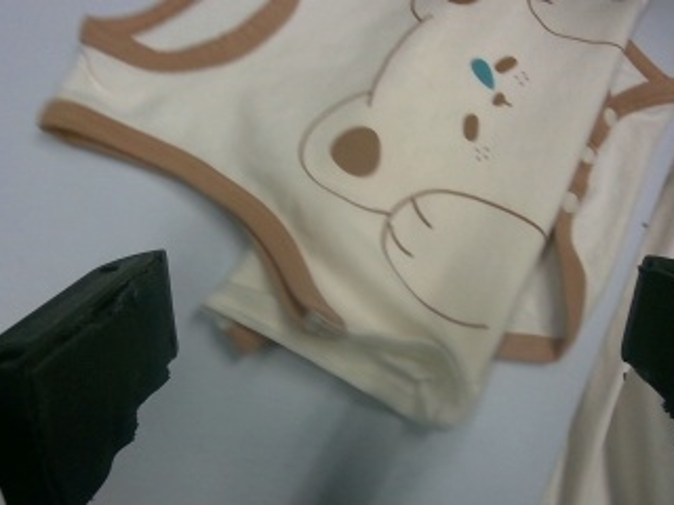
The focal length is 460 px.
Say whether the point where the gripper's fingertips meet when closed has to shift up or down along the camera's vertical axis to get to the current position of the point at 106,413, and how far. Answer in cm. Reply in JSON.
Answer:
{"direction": "down", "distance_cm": 1.9}

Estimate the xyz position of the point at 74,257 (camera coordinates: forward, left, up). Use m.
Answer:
(0.174, 0.098, -0.002)

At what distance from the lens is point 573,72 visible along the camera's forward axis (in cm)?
21.0

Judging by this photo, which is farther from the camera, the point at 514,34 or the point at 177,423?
the point at 514,34

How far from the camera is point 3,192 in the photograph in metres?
0.18

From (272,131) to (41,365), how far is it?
15.5 cm

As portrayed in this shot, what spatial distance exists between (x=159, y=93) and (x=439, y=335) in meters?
0.16

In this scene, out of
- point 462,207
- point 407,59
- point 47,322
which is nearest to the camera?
point 47,322

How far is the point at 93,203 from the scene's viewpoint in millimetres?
183

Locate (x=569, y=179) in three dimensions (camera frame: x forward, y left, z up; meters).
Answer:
(0.187, -0.098, 0.031)

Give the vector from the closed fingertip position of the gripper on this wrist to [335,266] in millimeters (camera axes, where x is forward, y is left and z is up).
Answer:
(59, 15, 1)

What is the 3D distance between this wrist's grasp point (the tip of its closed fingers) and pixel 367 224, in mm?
64

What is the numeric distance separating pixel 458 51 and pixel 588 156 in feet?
0.25

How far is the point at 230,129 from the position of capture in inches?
7.81

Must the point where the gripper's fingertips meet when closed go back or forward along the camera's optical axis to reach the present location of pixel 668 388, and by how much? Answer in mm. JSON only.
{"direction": "back", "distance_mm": 37}

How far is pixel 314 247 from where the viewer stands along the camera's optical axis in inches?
6.82

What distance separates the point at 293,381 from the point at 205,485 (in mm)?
43

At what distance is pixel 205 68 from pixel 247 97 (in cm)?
2.5

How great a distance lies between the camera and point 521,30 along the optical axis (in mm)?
220

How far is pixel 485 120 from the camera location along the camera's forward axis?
0.20 m

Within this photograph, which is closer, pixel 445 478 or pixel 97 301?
pixel 97 301

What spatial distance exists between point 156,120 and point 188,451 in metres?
0.13

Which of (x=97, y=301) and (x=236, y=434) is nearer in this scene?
(x=97, y=301)

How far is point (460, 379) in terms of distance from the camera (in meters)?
0.15

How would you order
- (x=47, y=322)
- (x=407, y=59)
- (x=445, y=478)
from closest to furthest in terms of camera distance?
(x=47, y=322), (x=445, y=478), (x=407, y=59)

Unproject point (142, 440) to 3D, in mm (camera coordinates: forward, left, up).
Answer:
(153, 64, -62)

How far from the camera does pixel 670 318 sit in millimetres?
75
